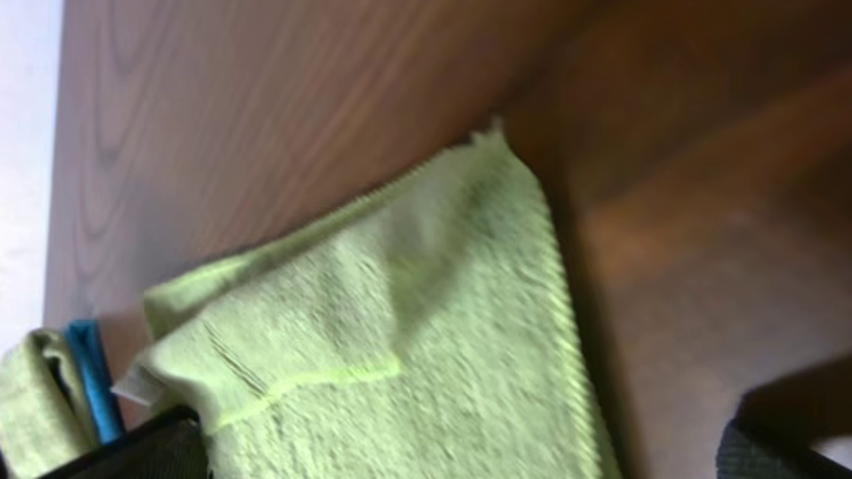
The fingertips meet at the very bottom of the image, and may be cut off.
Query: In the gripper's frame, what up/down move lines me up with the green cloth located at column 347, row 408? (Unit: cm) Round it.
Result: 4 down
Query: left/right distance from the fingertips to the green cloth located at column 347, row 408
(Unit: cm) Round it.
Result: 4 to the left
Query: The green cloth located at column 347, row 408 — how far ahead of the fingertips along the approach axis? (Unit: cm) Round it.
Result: 7
